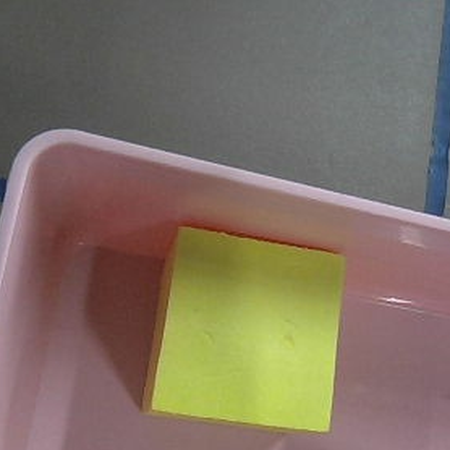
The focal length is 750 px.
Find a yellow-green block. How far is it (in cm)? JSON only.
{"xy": [250, 308], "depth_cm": 26.0}
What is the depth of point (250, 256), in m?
0.264
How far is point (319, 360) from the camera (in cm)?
26.4
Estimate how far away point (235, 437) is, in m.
0.311
